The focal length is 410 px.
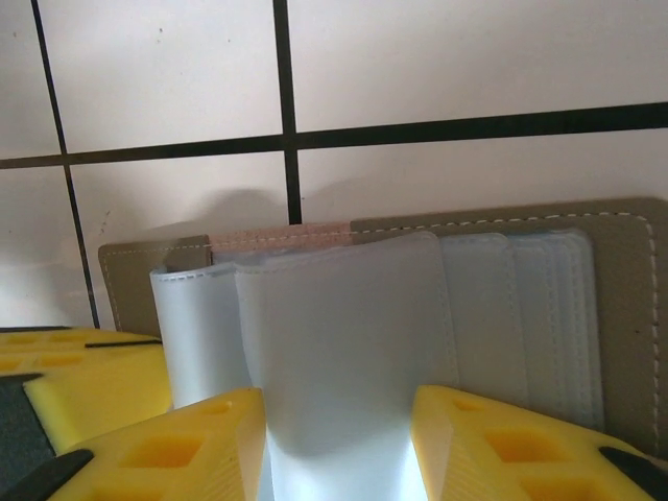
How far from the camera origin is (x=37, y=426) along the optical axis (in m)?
0.088

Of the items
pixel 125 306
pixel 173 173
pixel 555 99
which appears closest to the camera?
pixel 555 99

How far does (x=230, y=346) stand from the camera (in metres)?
0.105

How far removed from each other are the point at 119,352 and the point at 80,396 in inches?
0.75

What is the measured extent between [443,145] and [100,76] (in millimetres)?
110

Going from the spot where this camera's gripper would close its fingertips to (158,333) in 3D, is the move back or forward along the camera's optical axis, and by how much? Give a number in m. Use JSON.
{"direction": "forward", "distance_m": 0.045}

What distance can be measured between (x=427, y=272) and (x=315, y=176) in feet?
0.117

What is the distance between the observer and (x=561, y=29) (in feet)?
0.222

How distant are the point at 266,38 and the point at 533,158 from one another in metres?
0.065

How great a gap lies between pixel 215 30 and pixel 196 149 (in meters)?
0.031

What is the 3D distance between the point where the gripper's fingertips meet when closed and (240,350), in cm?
3.0

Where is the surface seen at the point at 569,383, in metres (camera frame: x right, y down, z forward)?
(0.043, 0.024, 0.075)

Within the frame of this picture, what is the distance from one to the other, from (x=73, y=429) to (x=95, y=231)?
0.257 feet

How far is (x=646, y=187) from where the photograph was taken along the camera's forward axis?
0.219ft

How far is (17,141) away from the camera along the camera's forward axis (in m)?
0.161

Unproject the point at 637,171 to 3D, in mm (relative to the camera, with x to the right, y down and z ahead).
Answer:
(50, -14, 67)

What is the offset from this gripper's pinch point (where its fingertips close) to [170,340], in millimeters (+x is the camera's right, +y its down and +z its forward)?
(-46, -11, 18)

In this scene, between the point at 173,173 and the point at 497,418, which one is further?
the point at 173,173

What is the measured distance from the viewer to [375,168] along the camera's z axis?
0.090 metres

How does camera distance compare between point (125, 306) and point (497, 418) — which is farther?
point (125, 306)

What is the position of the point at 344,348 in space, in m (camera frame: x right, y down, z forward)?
(0.002, 0.020, 0.087)

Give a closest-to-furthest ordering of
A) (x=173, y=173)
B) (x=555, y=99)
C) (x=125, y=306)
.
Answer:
(x=555, y=99)
(x=173, y=173)
(x=125, y=306)

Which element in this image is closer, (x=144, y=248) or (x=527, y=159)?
(x=527, y=159)

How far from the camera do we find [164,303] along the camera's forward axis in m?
0.109

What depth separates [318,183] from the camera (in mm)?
97

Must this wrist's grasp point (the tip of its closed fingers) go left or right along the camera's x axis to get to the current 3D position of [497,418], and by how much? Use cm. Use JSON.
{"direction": "right", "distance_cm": 2.7}

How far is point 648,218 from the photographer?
0.220 feet
